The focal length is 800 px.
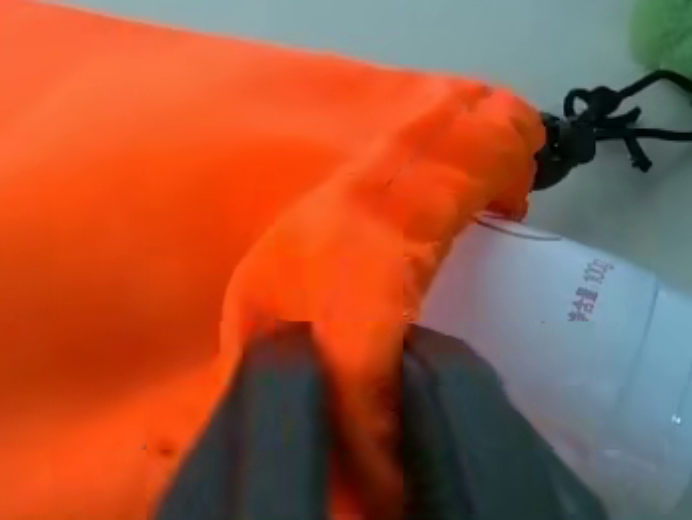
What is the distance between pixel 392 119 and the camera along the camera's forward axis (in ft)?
0.44

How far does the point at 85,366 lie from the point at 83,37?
7.9cm

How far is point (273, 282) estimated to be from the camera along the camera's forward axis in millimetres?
97

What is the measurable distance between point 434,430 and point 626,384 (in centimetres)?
6.6

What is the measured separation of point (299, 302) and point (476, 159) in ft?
0.16

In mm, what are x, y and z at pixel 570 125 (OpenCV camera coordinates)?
(53, -32, 195)

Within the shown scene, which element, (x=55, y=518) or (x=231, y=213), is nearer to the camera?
(x=55, y=518)

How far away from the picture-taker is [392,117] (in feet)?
0.44

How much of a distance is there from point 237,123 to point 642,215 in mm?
106

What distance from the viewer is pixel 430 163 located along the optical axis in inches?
4.79

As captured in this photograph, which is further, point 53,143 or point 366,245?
point 53,143

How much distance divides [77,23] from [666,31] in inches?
6.08

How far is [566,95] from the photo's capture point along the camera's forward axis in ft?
0.70

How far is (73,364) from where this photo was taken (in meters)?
0.10

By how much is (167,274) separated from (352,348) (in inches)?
1.54

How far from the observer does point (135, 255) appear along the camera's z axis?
0.363 feet

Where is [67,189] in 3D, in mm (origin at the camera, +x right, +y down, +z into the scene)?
(-41, -10, 114)

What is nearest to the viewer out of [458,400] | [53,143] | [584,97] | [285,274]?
[458,400]

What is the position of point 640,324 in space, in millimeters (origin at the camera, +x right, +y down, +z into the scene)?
(47, 10, 130)

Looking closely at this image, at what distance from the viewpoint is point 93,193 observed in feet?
0.38

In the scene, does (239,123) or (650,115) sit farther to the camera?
(650,115)

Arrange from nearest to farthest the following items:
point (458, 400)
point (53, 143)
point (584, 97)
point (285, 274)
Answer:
point (458, 400) < point (285, 274) < point (53, 143) < point (584, 97)

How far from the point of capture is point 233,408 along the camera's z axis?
7.2 cm
